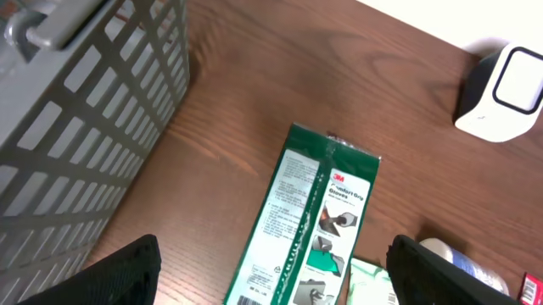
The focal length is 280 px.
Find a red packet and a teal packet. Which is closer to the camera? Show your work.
Red packet: pixel (529, 285), depth ≈ 39.7 cm
Teal packet: pixel (291, 270), depth ≈ 34.4 cm
Compare the depths: 34.4 < 39.7
Closer to the camera: teal packet
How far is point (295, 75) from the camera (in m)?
0.43
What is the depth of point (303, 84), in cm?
42.5
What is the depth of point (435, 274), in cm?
6.9
